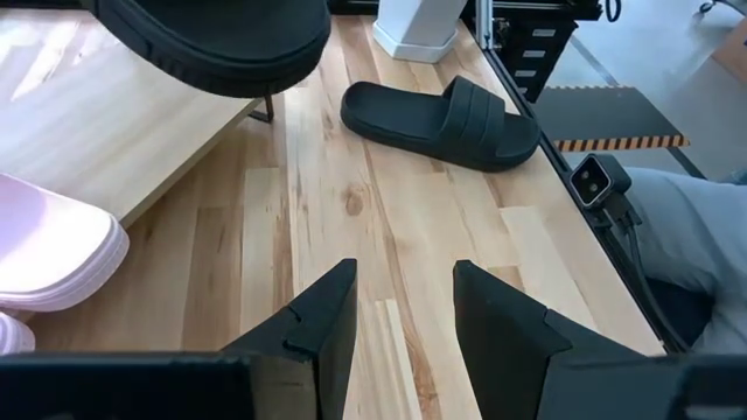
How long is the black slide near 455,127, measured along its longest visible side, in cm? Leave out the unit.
23.9
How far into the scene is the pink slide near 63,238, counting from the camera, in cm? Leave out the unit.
25.2
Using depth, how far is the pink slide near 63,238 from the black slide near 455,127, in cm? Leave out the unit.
36.2
